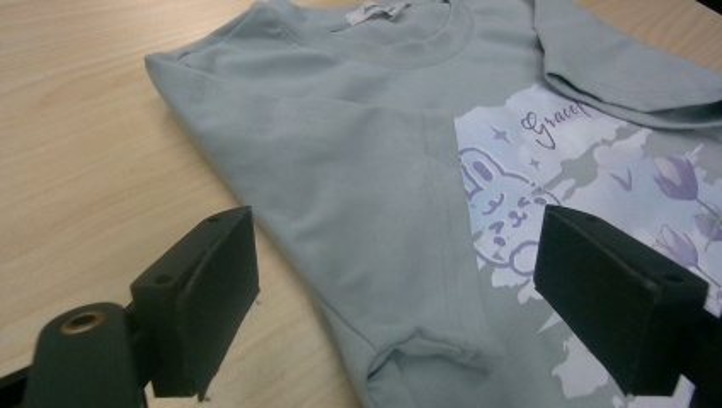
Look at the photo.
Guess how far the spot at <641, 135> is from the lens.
The camera is 24.8 cm from the spot at <641, 135>.
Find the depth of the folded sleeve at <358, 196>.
That's 18.6 cm.
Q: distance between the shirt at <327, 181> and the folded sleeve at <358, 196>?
I get 1.7 cm.
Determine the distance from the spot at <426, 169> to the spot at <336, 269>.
It comes to 7.9 cm.
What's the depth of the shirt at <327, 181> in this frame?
That's 18.7 cm.
